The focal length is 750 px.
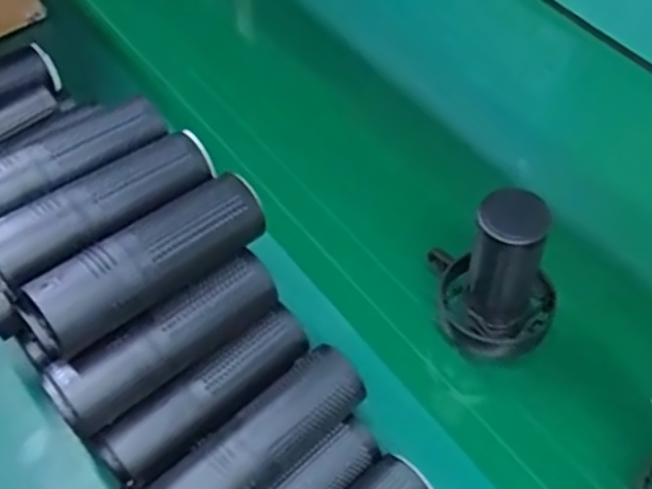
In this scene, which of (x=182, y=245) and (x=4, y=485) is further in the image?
(x=4, y=485)

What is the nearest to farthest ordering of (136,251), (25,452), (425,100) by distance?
(136,251) < (25,452) < (425,100)

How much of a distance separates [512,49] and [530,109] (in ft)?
0.42

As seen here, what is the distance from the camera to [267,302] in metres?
0.56

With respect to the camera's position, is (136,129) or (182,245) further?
(136,129)

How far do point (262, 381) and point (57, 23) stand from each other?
62.9cm

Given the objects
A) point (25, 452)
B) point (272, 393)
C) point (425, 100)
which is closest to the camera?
point (272, 393)

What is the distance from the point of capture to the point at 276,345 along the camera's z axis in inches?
22.47

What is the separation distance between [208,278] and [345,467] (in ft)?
0.58

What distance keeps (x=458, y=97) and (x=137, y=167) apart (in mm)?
1101

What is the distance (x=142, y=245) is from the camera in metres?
0.50

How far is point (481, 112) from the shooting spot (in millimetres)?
1540

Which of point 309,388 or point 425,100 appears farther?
point 425,100

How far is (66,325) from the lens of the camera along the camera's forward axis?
475 millimetres

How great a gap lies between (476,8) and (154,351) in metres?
1.18

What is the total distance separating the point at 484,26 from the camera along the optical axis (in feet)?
4.89

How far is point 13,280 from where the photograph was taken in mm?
503

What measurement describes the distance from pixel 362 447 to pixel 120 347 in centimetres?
19.7

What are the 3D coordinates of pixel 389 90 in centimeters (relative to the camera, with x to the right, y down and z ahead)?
(13.0, -31.5, 152.9)

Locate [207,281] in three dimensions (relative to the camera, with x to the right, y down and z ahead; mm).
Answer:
(-86, 27, 542)

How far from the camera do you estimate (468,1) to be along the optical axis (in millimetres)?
1474

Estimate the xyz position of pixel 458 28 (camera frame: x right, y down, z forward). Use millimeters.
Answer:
(264, -432, 1496)

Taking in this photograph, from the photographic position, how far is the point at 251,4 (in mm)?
1837
